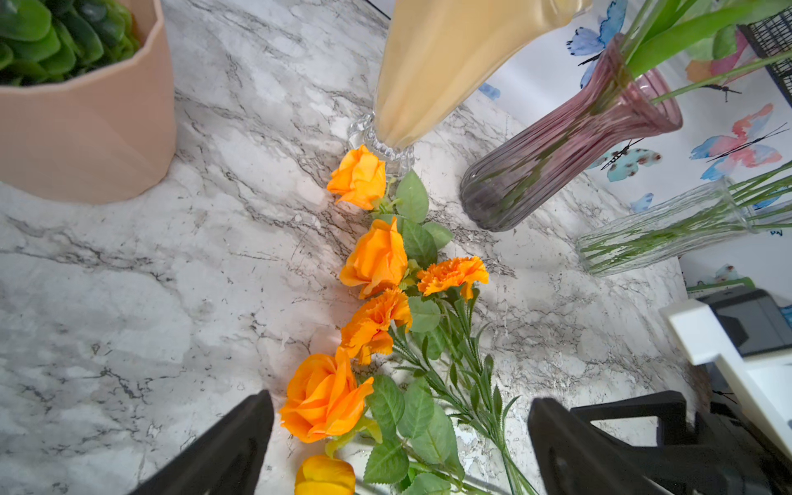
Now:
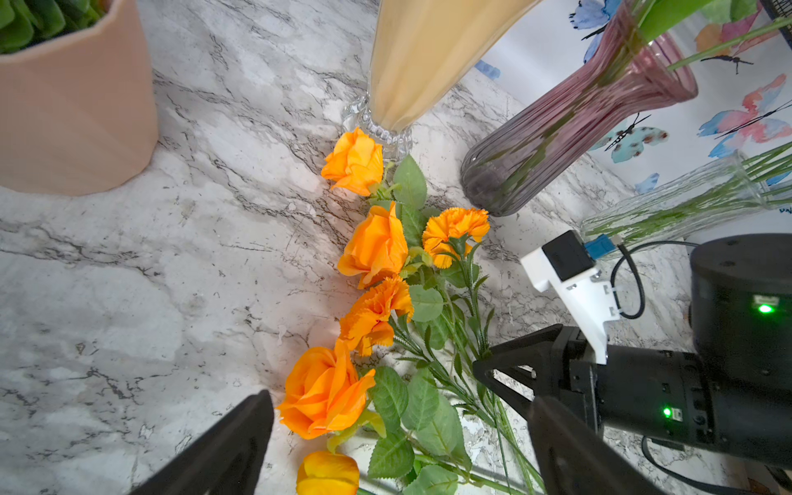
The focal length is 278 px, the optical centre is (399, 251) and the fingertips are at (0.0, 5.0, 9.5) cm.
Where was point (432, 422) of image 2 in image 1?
[427, 430]
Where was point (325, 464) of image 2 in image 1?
[323, 468]
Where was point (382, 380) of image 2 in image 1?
[380, 388]
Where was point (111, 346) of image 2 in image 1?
[124, 347]
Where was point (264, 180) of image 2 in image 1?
[273, 192]
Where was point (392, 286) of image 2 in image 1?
[392, 297]
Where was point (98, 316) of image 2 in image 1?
[113, 318]
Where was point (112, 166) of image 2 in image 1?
[132, 177]
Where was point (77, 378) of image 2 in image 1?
[91, 377]
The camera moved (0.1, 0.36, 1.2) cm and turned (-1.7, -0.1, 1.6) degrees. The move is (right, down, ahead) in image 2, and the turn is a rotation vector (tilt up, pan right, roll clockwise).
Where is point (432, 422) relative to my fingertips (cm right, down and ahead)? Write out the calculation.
Match in image 1: (427, 430)
Lens distortion: small
Without the rotation = (427, 430) rotated by (1.7, 0.1, -1.6) degrees = (432, 418)
Parallax in y = 418 - 422 = -4 px, too small to triangulate
Depth by eye ≈ 23.5 cm
Right of the camera ≈ 2.8 cm
Down from the camera ≈ 13.5 cm
From the fingertips = (right, down, depth) - fingertips = (2.8, 13.5, 23.5) - (0.0, 5.0, 9.5) = (2.8, 8.5, 14.0) cm
Is that point where the fingertips would close? no
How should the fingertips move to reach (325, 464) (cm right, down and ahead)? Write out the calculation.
Match in image 1: (323, 468)
Lens distortion: small
Without the rotation = (323, 468) rotated by (1.7, 0.1, -1.6) degrees = (331, 457)
Parallax in y = 457 - 464 = -7 px, too small to triangulate
Depth by eye ≈ 19.1 cm
Right of the camera ≈ -5.1 cm
Down from the camera ≈ 13.7 cm
From the fingertips = (right, down, depth) - fingertips = (-5.1, 13.7, 19.1) - (0.0, 5.0, 9.5) = (-5.1, 8.7, 9.6) cm
Is that point where the fingertips would close? no
